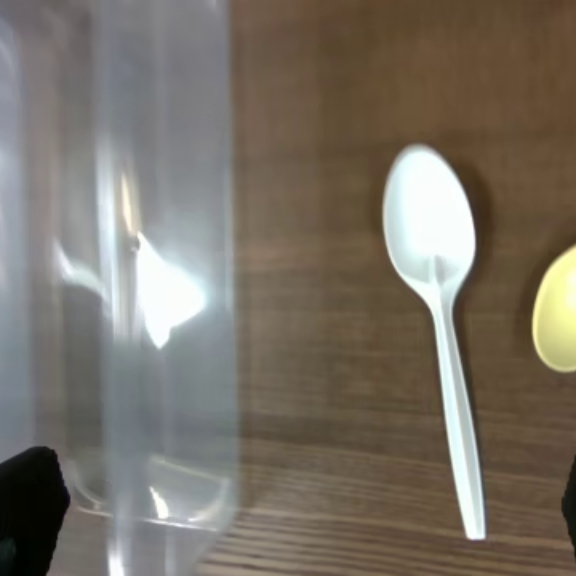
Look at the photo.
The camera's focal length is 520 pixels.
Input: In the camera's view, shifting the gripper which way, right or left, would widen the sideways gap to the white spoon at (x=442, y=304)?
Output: Left.
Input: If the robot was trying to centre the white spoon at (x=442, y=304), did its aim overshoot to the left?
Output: Yes.
